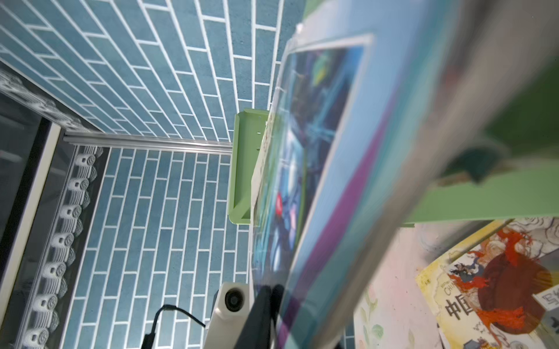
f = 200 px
- Tell me by how much pixel (370, 329) is farther from the camera than pixel (270, 55). I need it in inches.
= 5
- How far does the camera sit from pixel (376, 306), in inches?
= 20
- From the camera, how far is pixel (136, 41), in inches?
= 14
- How much distance separates the camera from pixel (245, 134), in inches?
= 15
